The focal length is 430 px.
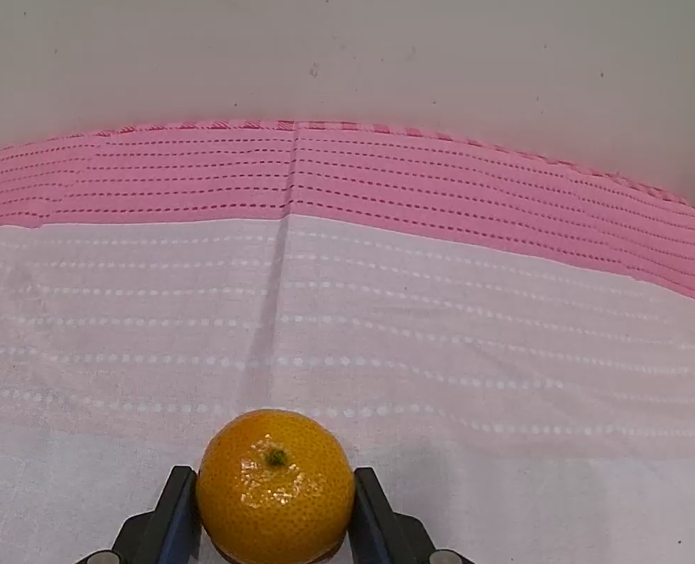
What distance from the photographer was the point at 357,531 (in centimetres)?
9.1

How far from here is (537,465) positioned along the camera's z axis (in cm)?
12.5

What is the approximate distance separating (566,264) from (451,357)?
0.126 metres

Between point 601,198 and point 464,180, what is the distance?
5.51 inches

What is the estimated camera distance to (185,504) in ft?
0.275

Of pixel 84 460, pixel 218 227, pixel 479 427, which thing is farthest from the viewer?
pixel 218 227

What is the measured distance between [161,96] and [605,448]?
1.207ft

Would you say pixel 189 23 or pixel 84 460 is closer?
pixel 84 460

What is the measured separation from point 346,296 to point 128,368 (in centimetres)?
8.8

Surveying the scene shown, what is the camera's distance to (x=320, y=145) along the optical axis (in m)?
0.298

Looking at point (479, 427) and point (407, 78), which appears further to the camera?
point (407, 78)

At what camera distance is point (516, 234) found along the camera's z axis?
0.807 feet

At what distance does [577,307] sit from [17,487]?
25.2 cm

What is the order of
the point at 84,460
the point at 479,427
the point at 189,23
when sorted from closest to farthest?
1. the point at 84,460
2. the point at 479,427
3. the point at 189,23

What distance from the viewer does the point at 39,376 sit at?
0.126m

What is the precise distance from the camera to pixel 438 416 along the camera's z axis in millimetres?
135

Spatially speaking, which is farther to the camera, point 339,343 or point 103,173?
point 103,173

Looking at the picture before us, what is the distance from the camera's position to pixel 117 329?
5.88 inches

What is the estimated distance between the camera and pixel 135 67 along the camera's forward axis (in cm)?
29.0

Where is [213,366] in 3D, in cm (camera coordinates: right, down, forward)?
(-4.6, 2.9, 14.2)

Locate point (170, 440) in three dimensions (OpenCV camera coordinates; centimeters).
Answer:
(-5.3, 4.7, 11.6)

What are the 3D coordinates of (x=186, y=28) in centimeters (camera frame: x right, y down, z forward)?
(-11.0, -20.5, 27.8)

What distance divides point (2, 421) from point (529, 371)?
19.9cm
